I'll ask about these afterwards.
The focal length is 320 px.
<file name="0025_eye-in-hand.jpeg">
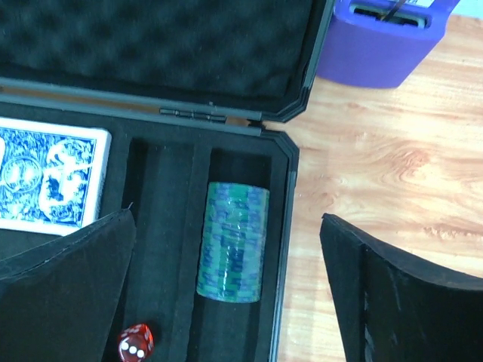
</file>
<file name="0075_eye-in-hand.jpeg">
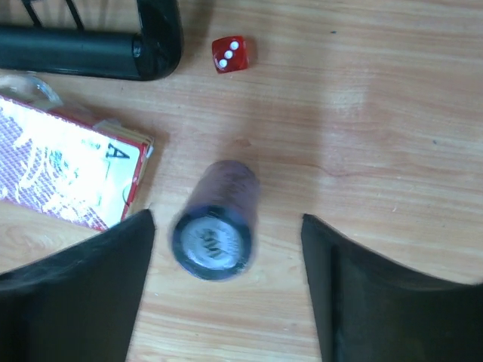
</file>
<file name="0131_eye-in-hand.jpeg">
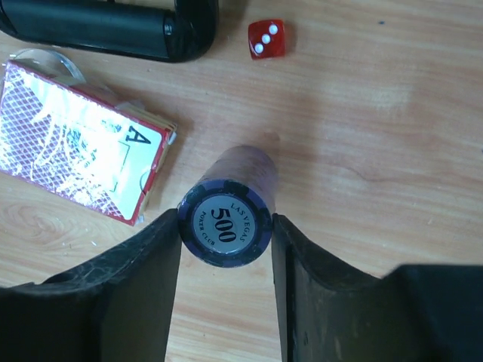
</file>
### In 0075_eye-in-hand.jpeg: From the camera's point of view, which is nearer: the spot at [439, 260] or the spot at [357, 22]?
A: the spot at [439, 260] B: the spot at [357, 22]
B

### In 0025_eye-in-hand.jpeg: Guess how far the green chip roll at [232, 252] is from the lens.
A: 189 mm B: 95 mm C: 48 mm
A

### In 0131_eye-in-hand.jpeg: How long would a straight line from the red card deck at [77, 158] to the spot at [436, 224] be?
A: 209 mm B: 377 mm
A

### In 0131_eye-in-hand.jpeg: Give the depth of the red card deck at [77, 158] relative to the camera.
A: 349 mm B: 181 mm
B

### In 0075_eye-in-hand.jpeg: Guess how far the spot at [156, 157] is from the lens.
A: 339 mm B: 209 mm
B

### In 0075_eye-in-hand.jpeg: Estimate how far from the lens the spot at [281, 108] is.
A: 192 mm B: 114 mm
A

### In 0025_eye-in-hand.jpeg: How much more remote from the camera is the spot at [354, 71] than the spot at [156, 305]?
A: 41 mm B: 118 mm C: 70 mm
A

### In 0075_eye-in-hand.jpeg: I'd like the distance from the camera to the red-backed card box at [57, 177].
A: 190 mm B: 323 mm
A

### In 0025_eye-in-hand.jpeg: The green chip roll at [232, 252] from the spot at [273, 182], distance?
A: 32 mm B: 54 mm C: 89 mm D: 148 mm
B

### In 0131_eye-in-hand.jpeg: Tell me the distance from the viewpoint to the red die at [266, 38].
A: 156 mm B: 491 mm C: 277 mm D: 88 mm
A

